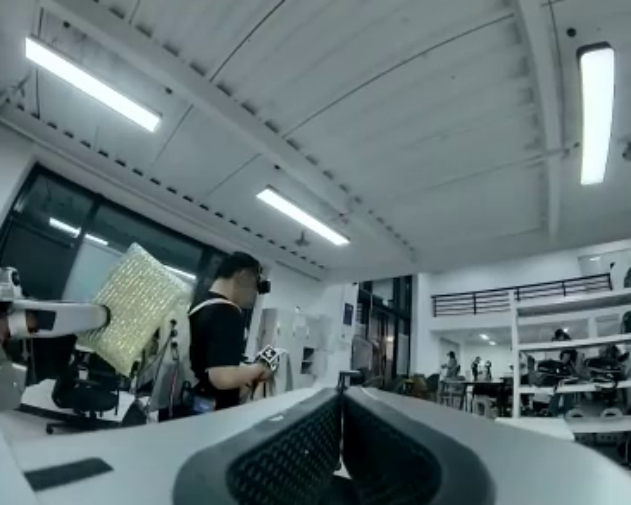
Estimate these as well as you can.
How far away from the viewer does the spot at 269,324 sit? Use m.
Its depth is about 3.723 metres.
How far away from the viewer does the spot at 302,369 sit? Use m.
Its depth is about 3.842 metres.
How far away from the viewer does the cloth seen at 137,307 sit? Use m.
Its depth is about 0.267 metres.
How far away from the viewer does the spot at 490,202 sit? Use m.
Its depth is about 2.486 metres.
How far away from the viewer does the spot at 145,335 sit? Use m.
Its depth is about 0.264 metres.
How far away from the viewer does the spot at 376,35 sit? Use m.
Its depth is about 1.301 metres.
